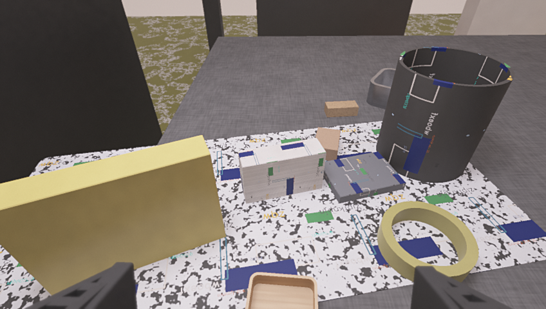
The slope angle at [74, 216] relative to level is 90°.
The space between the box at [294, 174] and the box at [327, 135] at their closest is 3 cm.
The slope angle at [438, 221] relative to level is 90°.
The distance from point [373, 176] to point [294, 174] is 12 cm.
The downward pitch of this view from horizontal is 39°.
